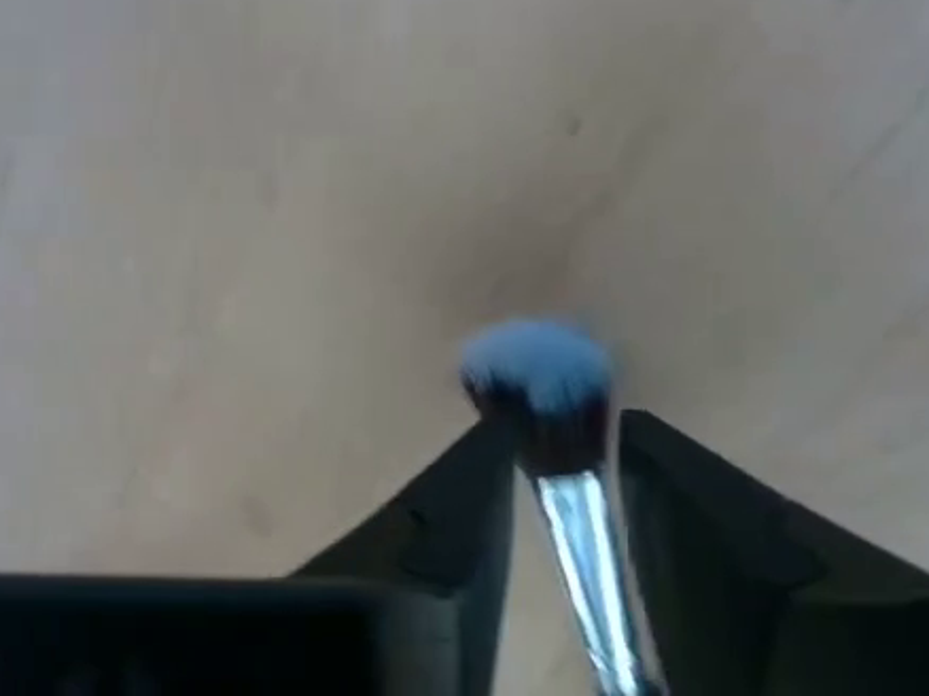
<question>Am I, at my fingertips, closer than 1.2 in to the shiny ferrule seen at column 571, row 510? Reply YES or NO.</question>
<answer>YES.</answer>
